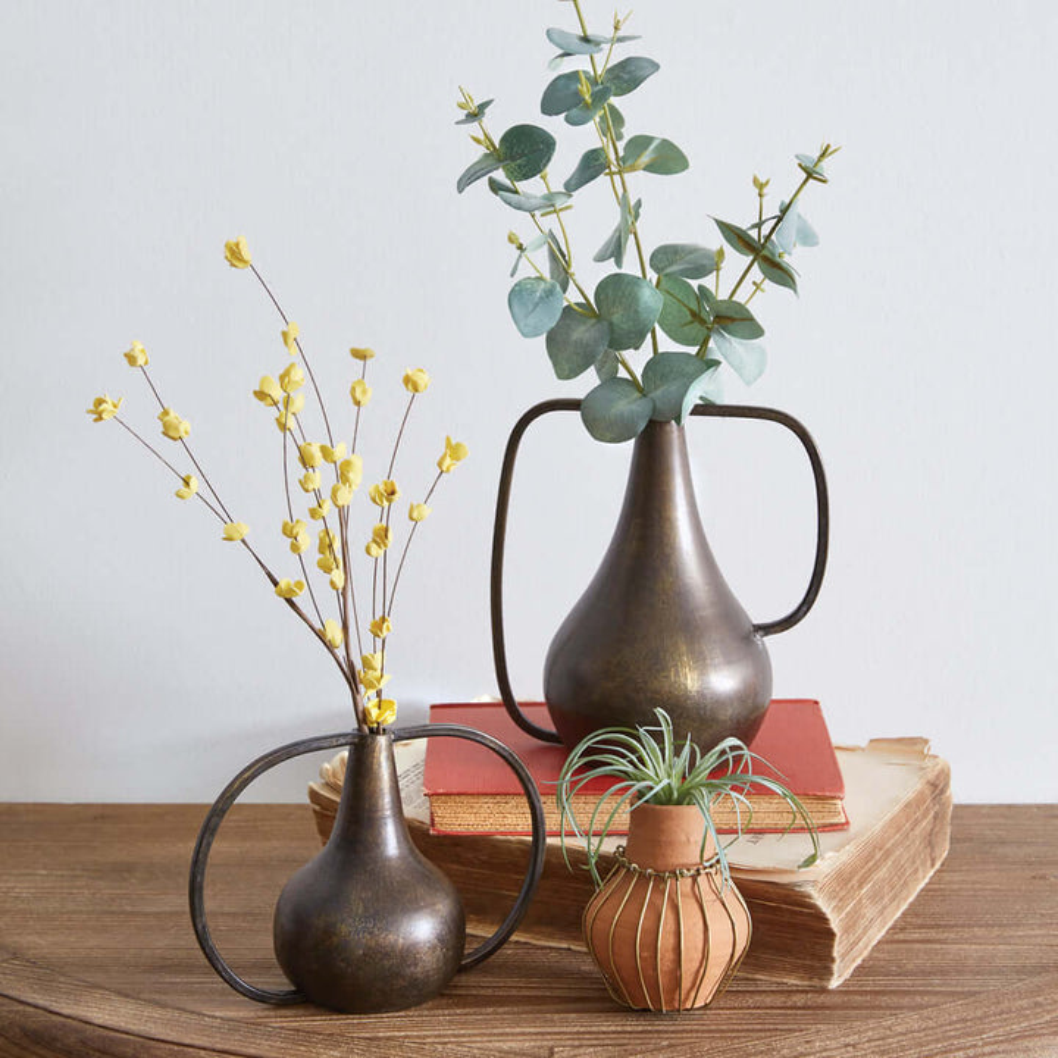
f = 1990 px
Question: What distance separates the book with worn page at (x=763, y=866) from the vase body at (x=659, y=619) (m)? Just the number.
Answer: 0.13

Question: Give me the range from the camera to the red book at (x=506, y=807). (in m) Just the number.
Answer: 1.00

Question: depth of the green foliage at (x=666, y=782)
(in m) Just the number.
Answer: 0.91

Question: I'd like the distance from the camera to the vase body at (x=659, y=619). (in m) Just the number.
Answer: 0.99

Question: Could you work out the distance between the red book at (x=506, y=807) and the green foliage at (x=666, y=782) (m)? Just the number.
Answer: 0.12

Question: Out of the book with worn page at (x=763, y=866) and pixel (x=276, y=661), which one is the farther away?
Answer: pixel (x=276, y=661)

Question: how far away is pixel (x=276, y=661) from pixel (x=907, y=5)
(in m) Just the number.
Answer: 0.55

